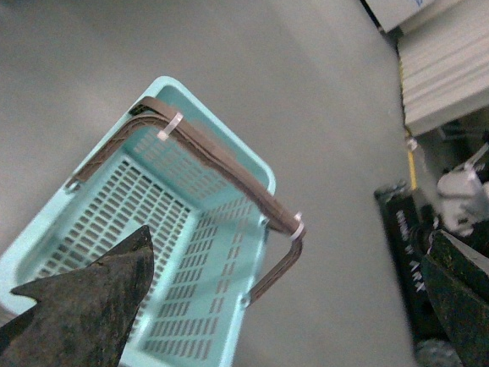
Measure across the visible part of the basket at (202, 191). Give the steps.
Physical span: about 30.0 cm
Edges: (72, 177), (240, 322)
Span in pixels = sqrt((240 - 72)^2 + (322 - 177)^2) = 222 px
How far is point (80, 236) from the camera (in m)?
0.55
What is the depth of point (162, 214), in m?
0.67
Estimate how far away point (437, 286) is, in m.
0.09
